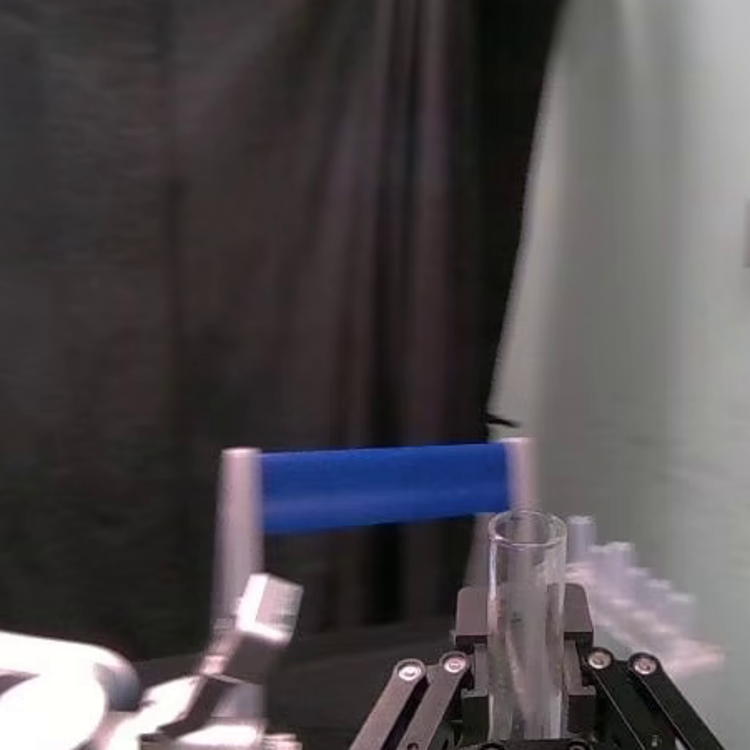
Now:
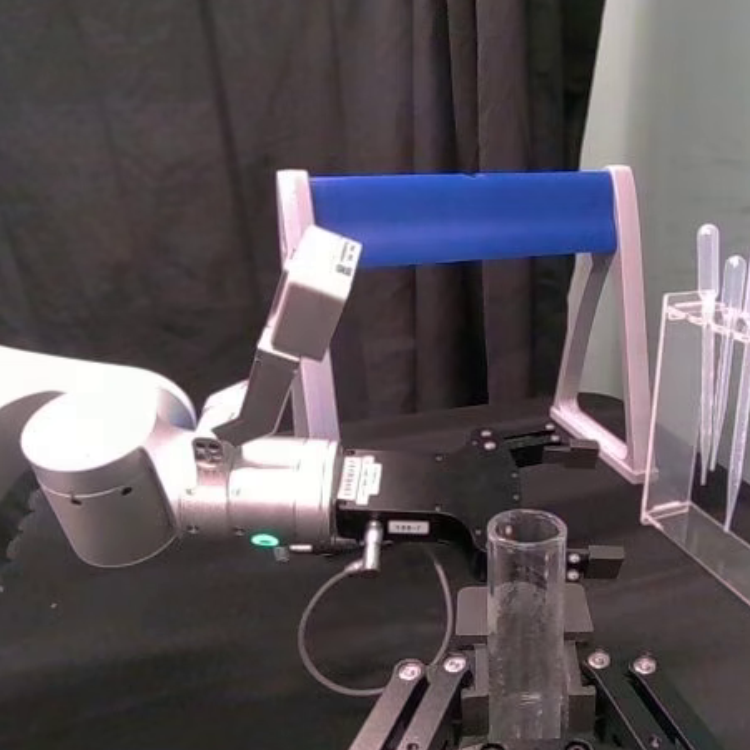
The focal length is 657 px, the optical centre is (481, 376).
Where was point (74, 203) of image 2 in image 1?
out of view
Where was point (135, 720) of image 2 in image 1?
out of view
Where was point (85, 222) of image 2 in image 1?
out of view
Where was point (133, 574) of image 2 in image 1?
out of view
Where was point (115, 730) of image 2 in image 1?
out of view
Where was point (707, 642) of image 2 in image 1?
out of view
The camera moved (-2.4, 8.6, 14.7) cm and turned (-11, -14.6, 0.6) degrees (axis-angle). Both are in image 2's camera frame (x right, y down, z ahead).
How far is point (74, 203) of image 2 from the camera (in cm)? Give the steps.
Same point in image 1: out of view, so can't triangulate
Depth by eye ≈ 101.6 cm
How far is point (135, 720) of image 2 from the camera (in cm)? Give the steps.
Same point in image 1: out of view, so can't triangulate
Depth by eye ≈ 35.3 cm
